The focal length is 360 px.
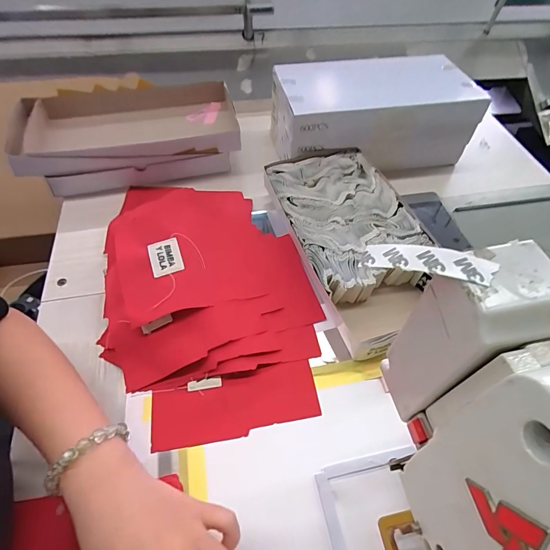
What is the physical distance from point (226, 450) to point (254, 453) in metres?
0.027

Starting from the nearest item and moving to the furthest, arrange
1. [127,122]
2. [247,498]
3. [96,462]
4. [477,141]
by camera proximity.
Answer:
[96,462] → [247,498] → [127,122] → [477,141]

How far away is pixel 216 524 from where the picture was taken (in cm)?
26.0

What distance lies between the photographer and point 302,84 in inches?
23.84

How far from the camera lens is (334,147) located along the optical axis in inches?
22.24

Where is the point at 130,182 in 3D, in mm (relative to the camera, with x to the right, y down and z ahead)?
(-231, -148, 573)

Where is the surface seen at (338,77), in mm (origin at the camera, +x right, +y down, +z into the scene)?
(111, -343, 625)

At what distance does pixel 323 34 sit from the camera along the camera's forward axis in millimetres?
1061

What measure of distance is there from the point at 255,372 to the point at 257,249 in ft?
0.594

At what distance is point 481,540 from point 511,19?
1.465 meters

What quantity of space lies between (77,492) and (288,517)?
0.173m

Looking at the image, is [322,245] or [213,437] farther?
[322,245]

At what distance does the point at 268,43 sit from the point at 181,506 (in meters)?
1.166

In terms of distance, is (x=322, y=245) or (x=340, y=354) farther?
(x=322, y=245)

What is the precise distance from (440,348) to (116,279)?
347 millimetres

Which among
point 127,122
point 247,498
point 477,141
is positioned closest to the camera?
point 247,498

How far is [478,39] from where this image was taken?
1.163 meters

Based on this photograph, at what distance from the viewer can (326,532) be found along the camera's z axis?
0.304 m

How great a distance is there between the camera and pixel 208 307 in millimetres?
393

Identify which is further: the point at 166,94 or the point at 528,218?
the point at 166,94

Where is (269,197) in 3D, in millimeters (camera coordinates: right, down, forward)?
(-9, -126, 586)

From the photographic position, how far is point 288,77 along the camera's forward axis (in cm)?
60.8

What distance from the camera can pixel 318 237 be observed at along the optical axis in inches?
18.04
